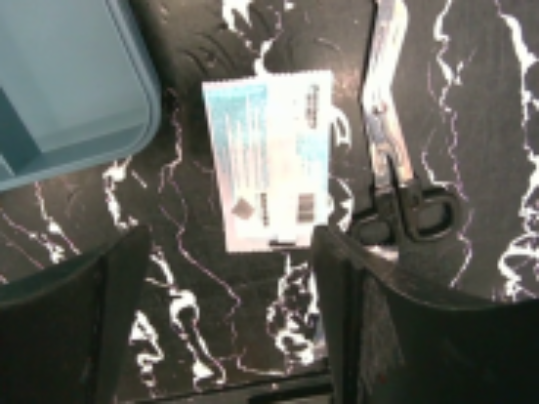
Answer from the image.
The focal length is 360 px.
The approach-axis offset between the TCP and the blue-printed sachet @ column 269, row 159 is 4.6 centimetres.
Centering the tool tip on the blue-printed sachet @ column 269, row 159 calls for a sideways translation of 1.9 centimetres right.
